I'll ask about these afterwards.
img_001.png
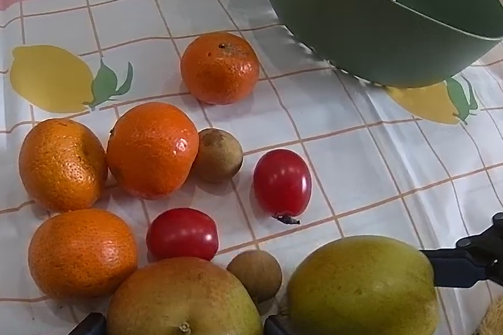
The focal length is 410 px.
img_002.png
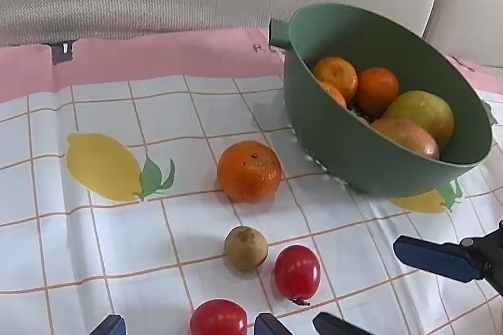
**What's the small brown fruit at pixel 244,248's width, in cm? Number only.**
2.8

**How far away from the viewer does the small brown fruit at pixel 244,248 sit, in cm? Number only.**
25.0

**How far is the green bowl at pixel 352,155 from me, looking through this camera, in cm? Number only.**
26.8

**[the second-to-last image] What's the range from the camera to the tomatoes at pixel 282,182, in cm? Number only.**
19.7

